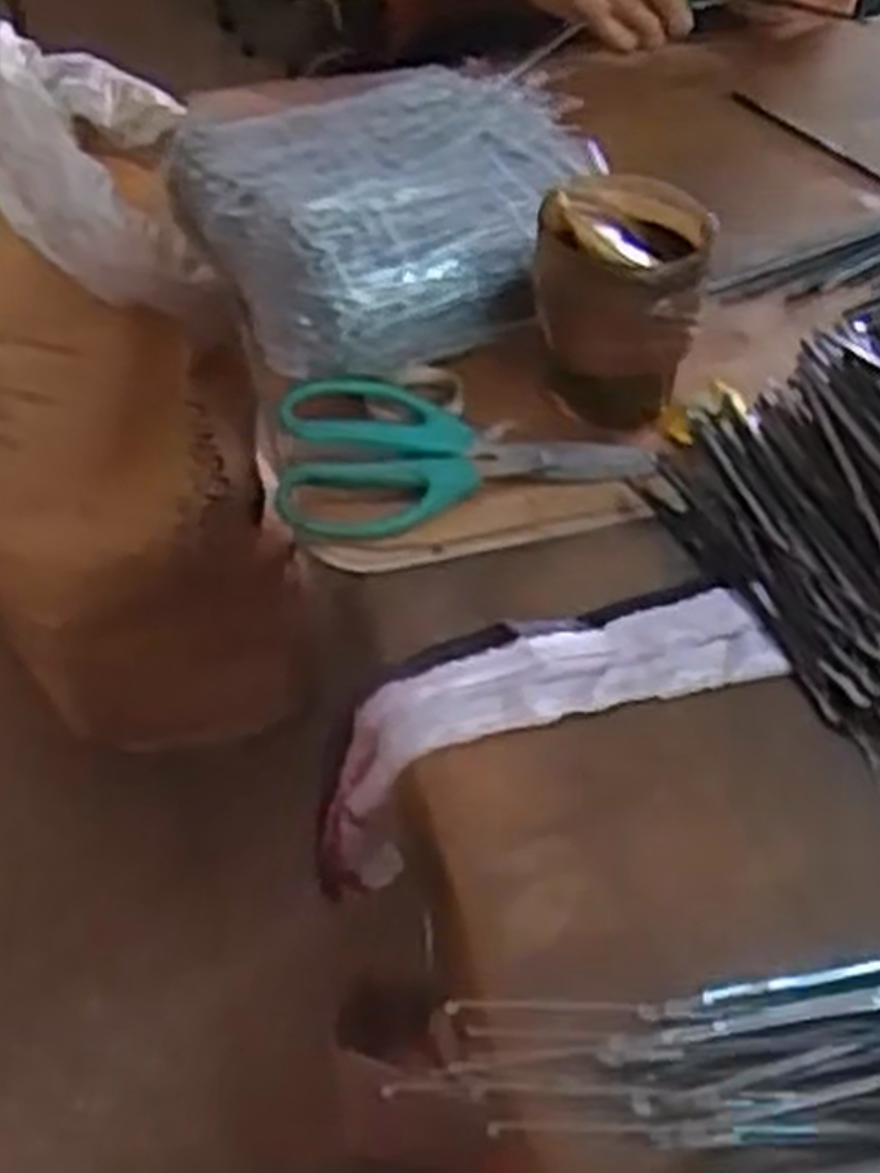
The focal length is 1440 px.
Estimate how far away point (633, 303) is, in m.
0.697
